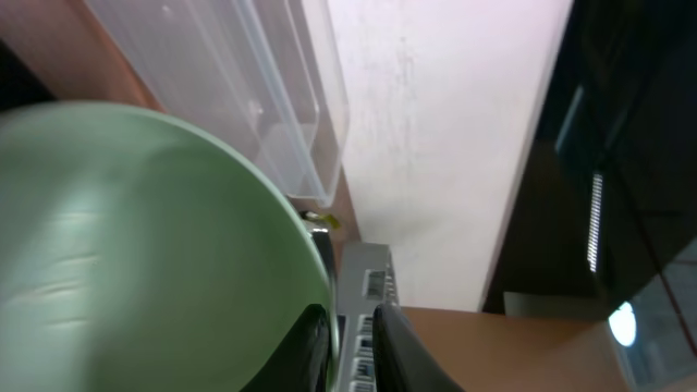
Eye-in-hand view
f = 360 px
Laterally, the pale green bowl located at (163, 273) lies away from the gripper tips by 2.9 inches to the left.
To be level with the pale green bowl, the gripper must still advance 1.6 inches.
